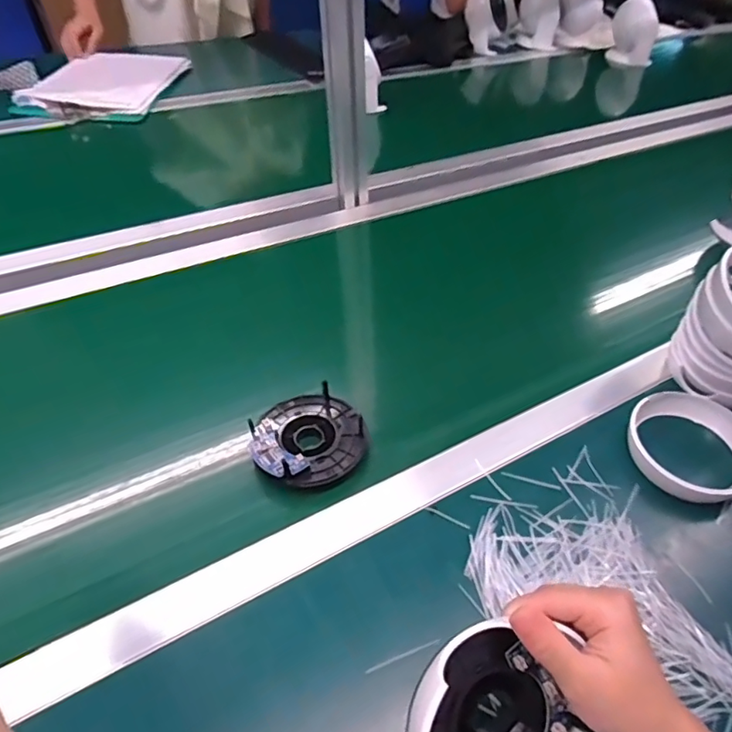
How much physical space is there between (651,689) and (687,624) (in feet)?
0.506

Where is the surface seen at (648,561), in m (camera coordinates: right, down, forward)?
(0.232, 0.161, 0.398)

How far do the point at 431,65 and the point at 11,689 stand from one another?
1.405 meters

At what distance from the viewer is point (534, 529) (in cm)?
42.6

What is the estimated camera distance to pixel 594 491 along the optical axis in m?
0.448

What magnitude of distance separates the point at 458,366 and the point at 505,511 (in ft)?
1.933

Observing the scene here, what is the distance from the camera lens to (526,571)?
394 mm

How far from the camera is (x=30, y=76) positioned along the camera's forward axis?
115.8 centimetres

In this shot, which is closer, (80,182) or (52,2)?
(80,182)

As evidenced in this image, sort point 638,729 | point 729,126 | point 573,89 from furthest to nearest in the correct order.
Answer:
1. point 573,89
2. point 729,126
3. point 638,729

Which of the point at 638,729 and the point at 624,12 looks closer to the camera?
the point at 638,729

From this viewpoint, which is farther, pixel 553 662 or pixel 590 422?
pixel 590 422

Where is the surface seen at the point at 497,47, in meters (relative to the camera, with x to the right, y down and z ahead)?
(0.359, -0.834, 1.420)

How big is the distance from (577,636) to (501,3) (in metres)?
1.550

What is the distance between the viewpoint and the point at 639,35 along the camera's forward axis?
4.282 ft

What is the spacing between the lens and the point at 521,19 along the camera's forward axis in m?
1.427

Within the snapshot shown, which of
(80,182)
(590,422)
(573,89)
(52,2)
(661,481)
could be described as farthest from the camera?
(52,2)

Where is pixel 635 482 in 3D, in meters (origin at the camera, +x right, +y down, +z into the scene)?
(0.250, 0.109, 0.454)

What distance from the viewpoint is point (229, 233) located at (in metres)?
0.869

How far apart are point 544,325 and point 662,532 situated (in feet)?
1.680

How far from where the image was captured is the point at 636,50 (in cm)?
131.3

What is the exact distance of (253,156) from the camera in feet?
5.366

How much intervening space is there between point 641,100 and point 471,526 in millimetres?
2573
